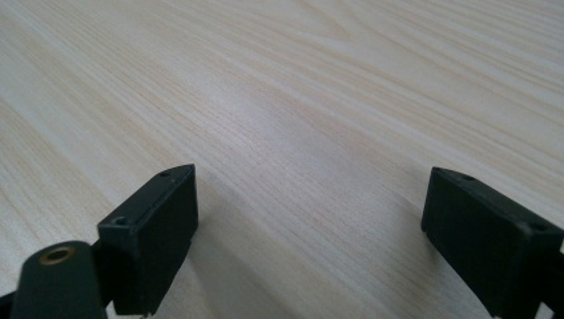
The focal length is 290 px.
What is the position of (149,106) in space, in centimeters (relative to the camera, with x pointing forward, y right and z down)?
(12.9, -5.9, -2.4)

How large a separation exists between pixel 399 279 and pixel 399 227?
18mm

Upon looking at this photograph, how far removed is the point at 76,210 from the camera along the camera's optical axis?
0.107 meters

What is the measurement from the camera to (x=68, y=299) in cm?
4.6

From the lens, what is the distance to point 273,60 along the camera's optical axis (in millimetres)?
142

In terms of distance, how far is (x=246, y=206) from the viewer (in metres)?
0.108

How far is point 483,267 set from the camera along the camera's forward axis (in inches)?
2.55

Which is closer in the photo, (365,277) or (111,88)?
(365,277)

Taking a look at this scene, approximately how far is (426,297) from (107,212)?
0.115 meters

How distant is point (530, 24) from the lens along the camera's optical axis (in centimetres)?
15.4

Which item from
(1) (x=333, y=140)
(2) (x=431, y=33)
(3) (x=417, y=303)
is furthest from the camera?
(2) (x=431, y=33)

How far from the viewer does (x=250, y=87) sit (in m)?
0.135

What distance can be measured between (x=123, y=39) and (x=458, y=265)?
6.90 inches

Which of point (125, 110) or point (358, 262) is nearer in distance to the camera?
point (358, 262)

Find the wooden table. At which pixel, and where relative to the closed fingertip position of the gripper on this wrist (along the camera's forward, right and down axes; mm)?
(299, 100), offset (19, 0, -35)

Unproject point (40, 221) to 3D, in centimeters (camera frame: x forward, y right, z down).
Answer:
(10.5, -8.8, 2.2)

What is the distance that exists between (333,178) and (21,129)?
0.135m

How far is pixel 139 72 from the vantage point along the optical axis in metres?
0.140
